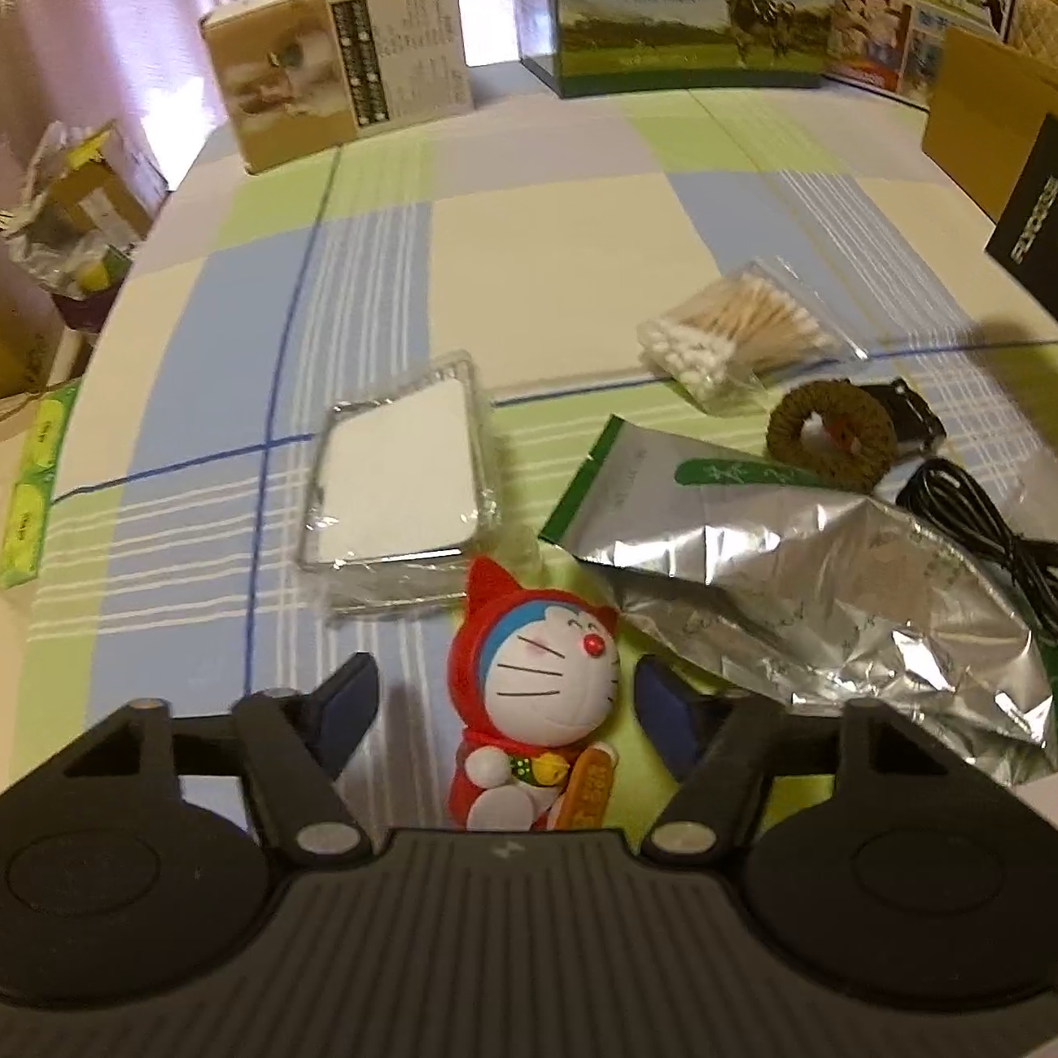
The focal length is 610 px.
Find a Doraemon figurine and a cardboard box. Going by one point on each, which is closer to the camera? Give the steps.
Doraemon figurine: pixel (531, 659), depth ≈ 14.0 cm
Cardboard box: pixel (310, 75), depth ≈ 33.1 cm
Depths: 14.0 < 33.1
Closer to the camera: Doraemon figurine
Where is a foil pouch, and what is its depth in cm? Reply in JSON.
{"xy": [816, 596], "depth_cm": 15.1}
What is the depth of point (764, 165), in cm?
33.6
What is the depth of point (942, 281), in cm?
26.8
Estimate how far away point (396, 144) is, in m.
0.380
